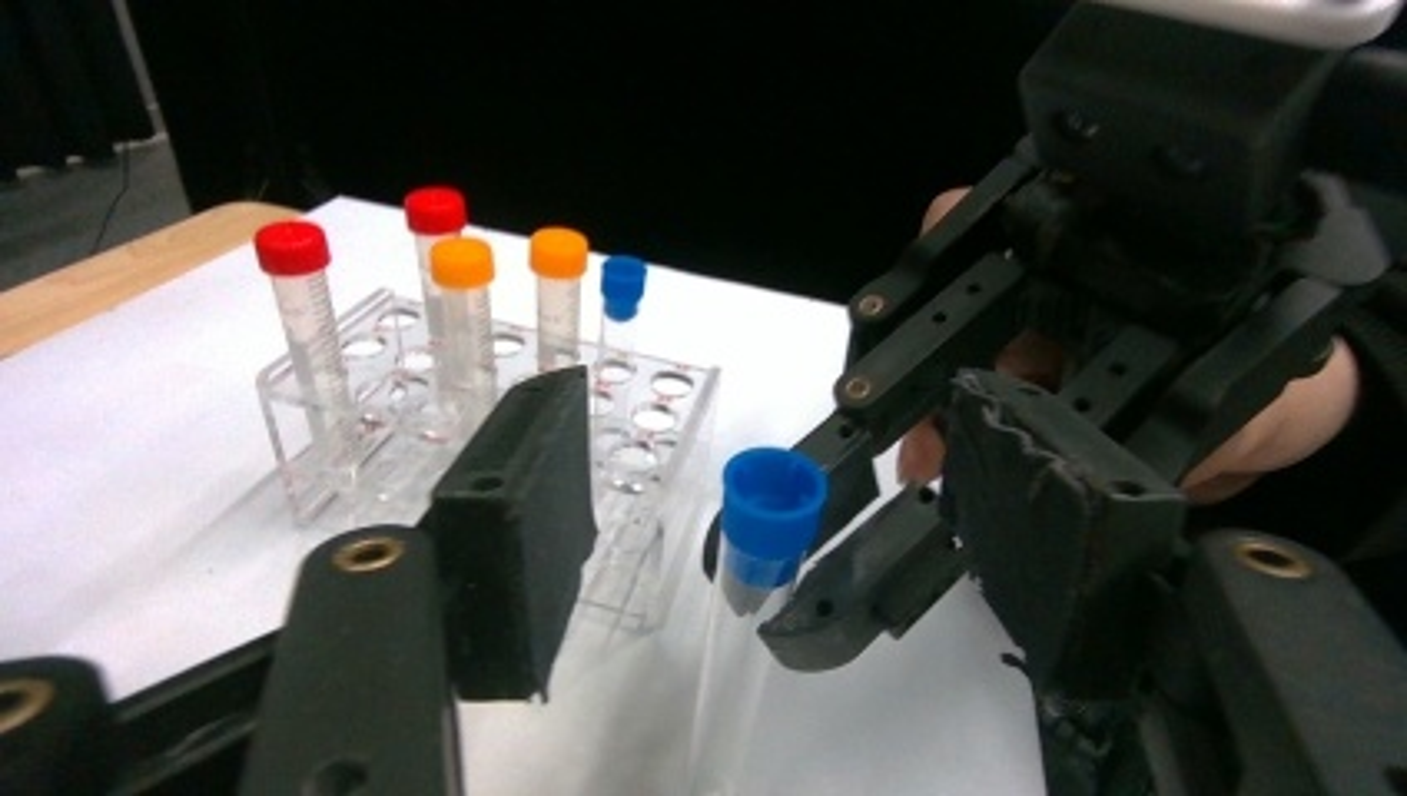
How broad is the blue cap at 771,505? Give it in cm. About 1.4 centimetres.
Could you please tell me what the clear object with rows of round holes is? It is a transparent rack for holding tubes.
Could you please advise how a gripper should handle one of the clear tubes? Grip it gently and keep it upright, so that it isn't crushed or dropped.
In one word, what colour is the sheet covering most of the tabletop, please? White
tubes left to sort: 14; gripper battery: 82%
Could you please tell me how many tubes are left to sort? 14 tubes
